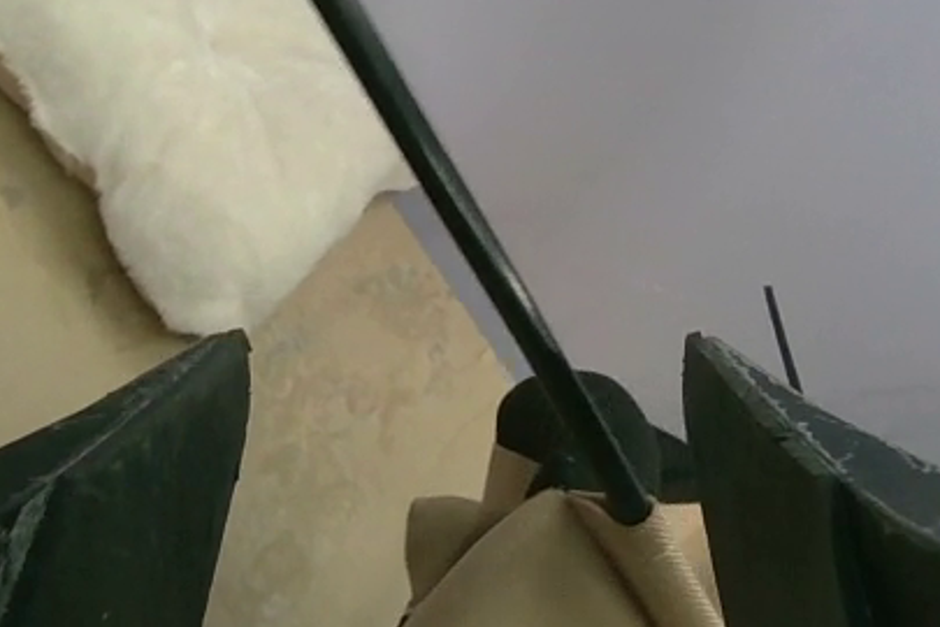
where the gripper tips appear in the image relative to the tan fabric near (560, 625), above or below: Above.
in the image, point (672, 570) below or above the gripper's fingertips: Below.
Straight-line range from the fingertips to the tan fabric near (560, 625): 0.096 m.
